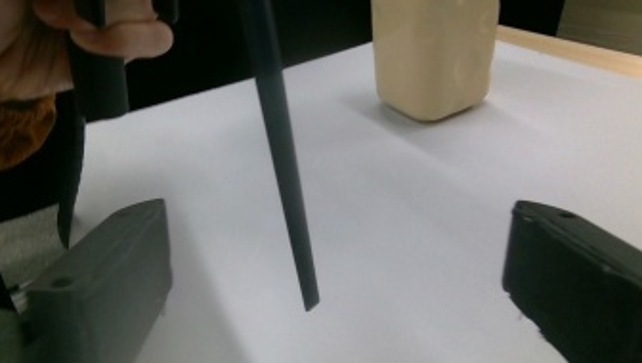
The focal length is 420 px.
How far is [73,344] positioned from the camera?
0.203 ft

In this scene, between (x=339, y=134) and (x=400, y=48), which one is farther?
(x=339, y=134)

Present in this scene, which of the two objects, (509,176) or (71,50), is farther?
(509,176)

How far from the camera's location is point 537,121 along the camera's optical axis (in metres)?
0.353

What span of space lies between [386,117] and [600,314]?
0.335 metres

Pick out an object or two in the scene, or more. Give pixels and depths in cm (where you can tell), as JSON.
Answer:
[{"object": "thin black handle", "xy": [281, 138]}, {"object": "cup", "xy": [436, 41], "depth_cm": 32.9}]

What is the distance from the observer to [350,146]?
36.2 cm

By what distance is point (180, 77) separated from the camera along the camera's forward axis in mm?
803

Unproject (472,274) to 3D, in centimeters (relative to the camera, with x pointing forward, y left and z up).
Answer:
(23.1, -8.3, -5.1)

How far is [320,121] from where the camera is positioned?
40.9 cm

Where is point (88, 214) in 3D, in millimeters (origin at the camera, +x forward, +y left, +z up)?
(334, 193, -28)

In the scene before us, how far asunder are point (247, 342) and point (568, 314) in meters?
0.170

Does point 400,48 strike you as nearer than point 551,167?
No

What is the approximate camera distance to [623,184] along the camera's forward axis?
275mm

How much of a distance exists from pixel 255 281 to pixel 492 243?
0.142 m

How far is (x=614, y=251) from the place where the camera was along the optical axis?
0.246ft

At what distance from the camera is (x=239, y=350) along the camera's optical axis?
0.210m

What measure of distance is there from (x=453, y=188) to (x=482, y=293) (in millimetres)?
93
